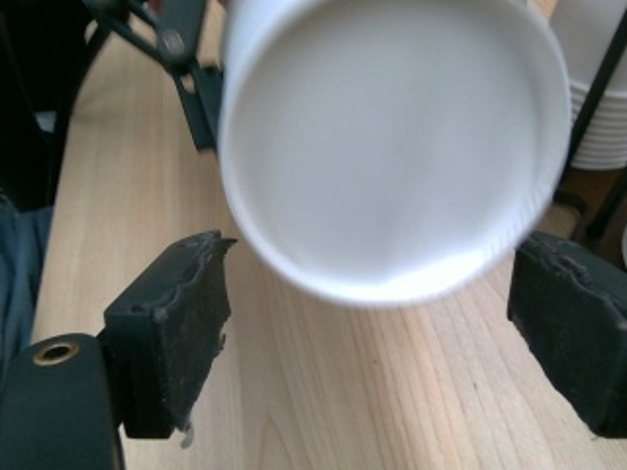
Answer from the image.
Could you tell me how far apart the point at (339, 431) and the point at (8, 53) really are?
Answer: It's about 15.9 inches.
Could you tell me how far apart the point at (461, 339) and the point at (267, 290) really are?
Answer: It's about 4.1 inches.
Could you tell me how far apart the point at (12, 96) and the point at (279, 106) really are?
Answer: It's about 16.1 inches.
